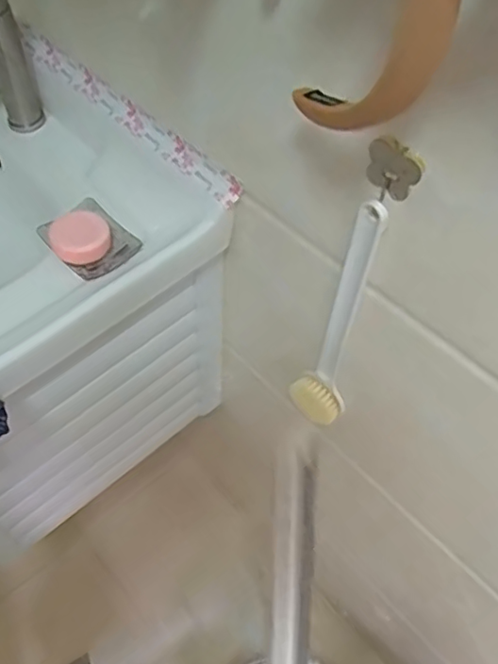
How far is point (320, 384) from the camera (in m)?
0.568
